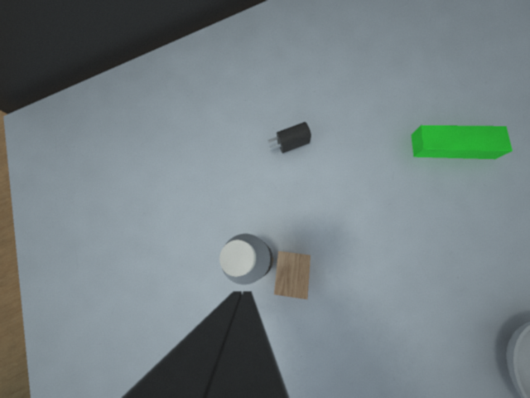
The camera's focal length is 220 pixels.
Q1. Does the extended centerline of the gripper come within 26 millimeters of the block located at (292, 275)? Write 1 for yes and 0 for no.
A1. 0

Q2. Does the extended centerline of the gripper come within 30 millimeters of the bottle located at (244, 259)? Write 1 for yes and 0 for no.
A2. 1

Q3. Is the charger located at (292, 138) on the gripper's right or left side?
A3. Right!

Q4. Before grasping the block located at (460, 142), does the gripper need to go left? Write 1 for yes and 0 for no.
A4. 0

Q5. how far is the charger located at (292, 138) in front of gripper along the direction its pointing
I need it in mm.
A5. Around 214 millimeters forward.

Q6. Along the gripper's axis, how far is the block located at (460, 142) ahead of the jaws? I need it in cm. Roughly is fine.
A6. Around 20 centimeters to go.

